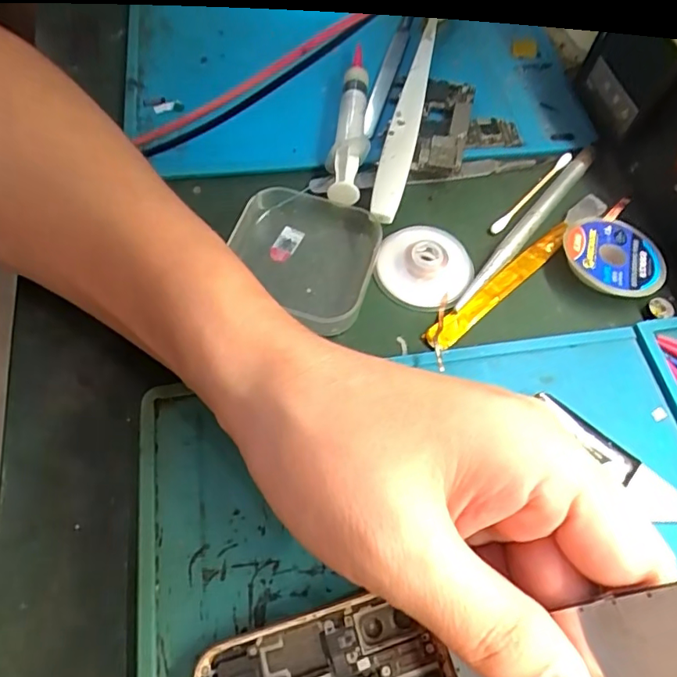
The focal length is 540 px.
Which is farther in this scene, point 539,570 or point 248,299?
point 248,299

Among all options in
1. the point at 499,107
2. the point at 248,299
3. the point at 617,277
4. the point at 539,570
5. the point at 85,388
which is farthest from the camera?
the point at 499,107

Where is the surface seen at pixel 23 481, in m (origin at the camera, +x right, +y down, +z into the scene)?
(-0.113, 0.051, 0.194)

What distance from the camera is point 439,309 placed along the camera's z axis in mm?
233

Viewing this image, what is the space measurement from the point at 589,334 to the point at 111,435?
0.198m

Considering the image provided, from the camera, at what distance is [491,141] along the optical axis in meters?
0.277

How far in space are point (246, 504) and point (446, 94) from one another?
0.231 metres

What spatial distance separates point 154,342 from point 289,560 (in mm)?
86

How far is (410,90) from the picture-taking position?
27.1cm

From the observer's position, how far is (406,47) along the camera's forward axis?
0.999ft

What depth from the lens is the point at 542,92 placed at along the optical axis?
0.983 ft

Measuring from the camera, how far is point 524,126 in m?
0.287

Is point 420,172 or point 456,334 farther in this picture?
point 420,172

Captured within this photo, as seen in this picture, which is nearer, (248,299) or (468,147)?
(248,299)

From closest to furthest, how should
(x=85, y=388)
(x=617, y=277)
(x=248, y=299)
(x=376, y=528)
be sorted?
(x=376, y=528) → (x=248, y=299) → (x=85, y=388) → (x=617, y=277)

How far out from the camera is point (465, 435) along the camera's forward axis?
0.130 meters

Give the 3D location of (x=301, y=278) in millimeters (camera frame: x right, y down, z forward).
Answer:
(-16, -26, 237)

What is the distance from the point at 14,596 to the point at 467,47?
335mm

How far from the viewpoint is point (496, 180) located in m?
0.273

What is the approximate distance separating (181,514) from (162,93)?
0.683 feet

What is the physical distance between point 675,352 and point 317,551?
0.589 feet

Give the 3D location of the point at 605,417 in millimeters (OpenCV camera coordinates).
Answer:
(106, 31, 214)

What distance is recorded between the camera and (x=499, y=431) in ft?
0.424
